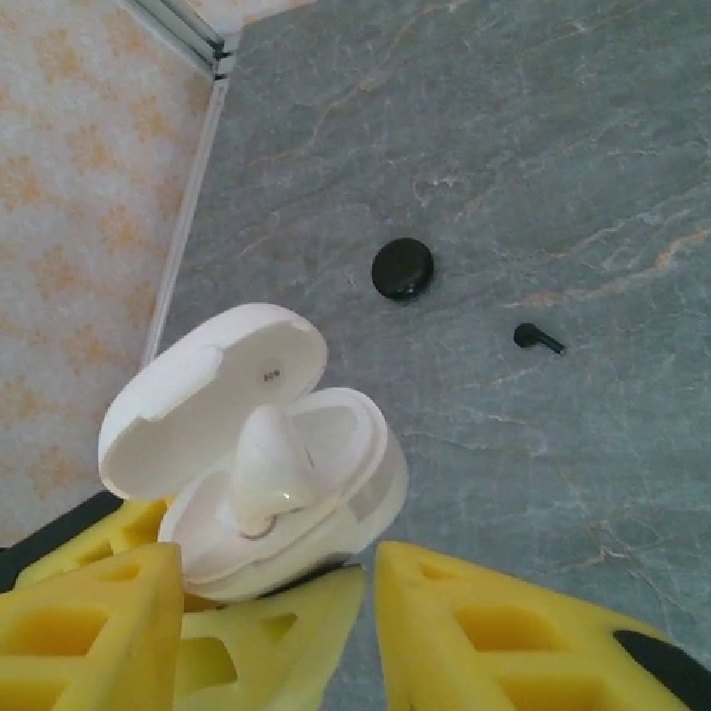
Q: Using only one horizontal arrow key, which one, right or left, walks a crosshair from the earbud seen at x=273, y=473 onto the black disc?
A: right
Q: When laying out callouts, which side of the black disc, left or right, is nearer the gripper?
A: left
Q: If the robot collected items in top-down order as shown in the photo, which of the black disc or the earbud seen at x=273, y=473 would be collected earlier?
A: the black disc
Q: Suppose a laser rangefinder on the camera measures both. Which reflection returns later, the earbud seen at x=273, y=473 or the black disc?
A: the black disc
Q: Would an on-camera flash light the black disc less strongly than the earbud seen at x=273, y=473?
A: yes
